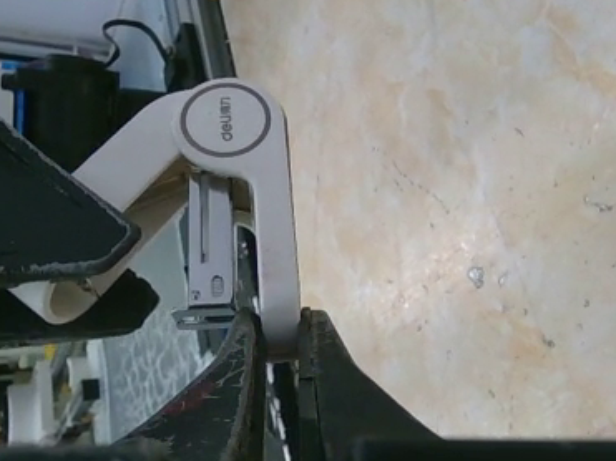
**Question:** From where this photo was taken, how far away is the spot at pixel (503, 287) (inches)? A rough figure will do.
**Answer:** 10 inches

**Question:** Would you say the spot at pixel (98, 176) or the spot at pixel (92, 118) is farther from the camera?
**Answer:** the spot at pixel (92, 118)

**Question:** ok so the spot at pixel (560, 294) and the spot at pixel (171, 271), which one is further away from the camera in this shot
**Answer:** the spot at pixel (171, 271)

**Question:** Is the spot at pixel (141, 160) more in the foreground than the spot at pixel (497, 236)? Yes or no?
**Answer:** yes

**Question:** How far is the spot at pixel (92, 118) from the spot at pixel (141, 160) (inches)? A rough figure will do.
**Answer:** 15 inches

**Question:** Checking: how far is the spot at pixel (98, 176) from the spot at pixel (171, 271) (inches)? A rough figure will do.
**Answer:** 19 inches

